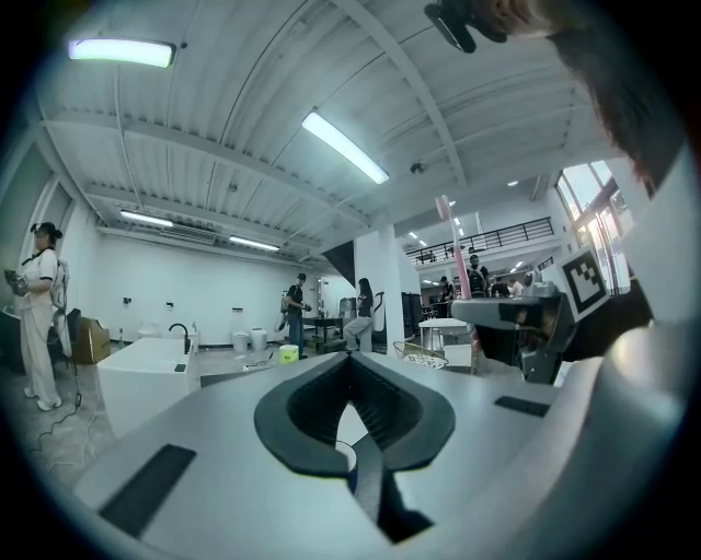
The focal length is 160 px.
Determine whether the spot at (x=345, y=266) or the spot at (x=417, y=333) is closer to the camera.
the spot at (x=417, y=333)
Which is further into the scene, the spot at (x=346, y=163) or the spot at (x=434, y=203)?
the spot at (x=434, y=203)
Depth to the spot at (x=455, y=305), please.
~0.17 m
Need to know how much deeper the spot at (x=207, y=329) is than the spot at (x=305, y=175).
~1.13 m
Distance, the spot at (x=345, y=266) to the spot at (x=434, y=203)?
~2.87 m
